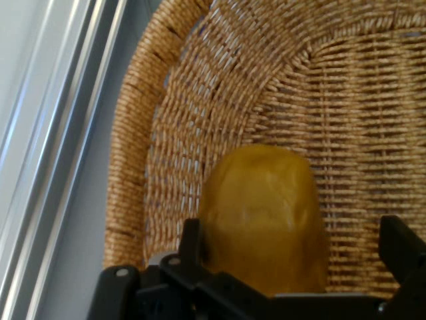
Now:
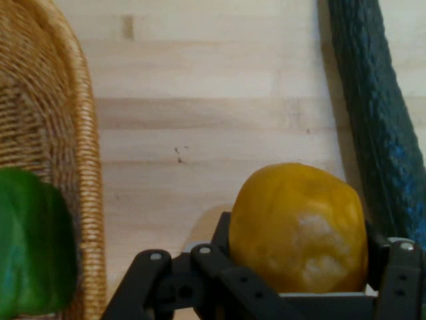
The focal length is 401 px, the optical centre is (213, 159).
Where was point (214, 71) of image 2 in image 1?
out of view
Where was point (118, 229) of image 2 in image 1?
out of view
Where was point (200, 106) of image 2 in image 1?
out of view
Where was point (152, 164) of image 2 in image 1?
out of view
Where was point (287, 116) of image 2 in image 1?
out of view
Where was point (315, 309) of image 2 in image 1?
on the gripper
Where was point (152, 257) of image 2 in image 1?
on the gripper
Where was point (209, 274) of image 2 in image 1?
on the gripper
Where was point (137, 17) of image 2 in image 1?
out of view
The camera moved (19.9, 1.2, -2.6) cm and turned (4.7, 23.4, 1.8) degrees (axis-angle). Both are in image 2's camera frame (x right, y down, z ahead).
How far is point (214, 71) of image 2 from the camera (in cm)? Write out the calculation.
Same point in image 1: out of view, so can't triangulate
Estimated depth ≈ 30.8 cm
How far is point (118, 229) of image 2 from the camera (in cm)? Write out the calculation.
Same point in image 1: out of view, so can't triangulate
Estimated depth ≈ 27.2 cm
